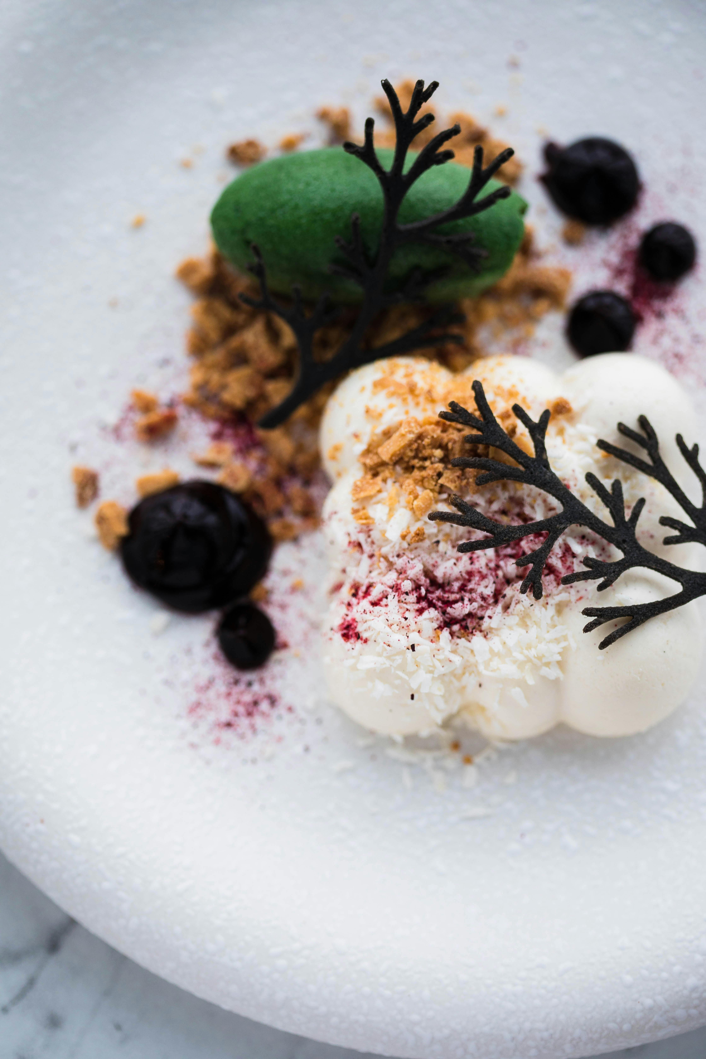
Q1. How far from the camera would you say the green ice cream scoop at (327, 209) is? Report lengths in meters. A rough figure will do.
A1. About 0.21 meters

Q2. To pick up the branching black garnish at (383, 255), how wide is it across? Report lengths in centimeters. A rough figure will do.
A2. About 4 centimeters

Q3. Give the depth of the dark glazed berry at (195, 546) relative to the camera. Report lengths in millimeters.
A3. About 215 millimeters

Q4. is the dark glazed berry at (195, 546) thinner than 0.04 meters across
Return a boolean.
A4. True

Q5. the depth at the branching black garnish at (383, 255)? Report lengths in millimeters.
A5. About 203 millimeters

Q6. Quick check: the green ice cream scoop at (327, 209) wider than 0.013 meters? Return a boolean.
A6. True

